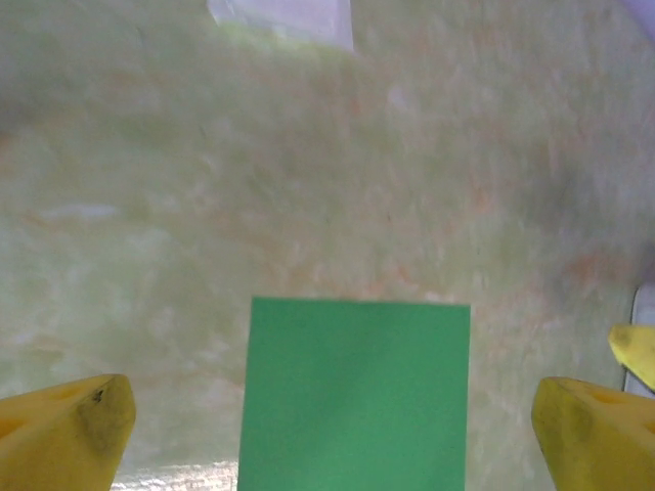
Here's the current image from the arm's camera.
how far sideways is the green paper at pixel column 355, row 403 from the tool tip right by 15 millimeters
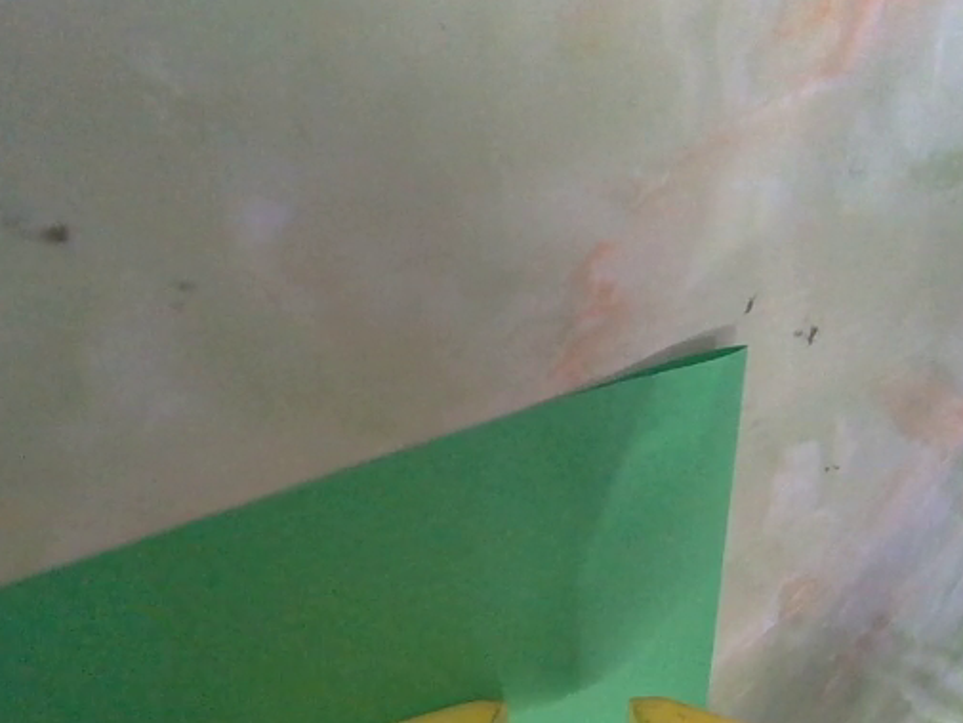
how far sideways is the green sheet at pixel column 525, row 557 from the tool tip left by 4 millimeters
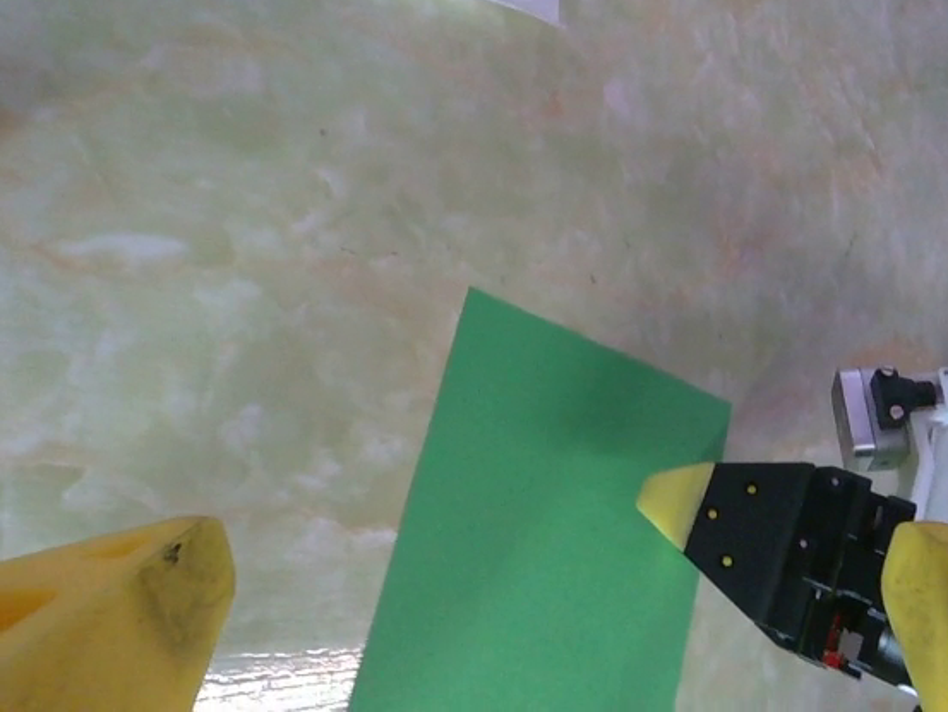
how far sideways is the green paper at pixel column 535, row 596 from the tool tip left by 9 millimeters
